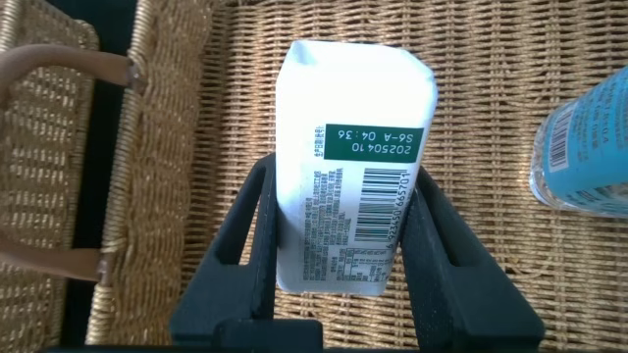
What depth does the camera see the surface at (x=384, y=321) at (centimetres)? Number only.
19.2
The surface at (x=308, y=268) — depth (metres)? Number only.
0.105
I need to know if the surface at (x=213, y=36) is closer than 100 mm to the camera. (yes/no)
No.
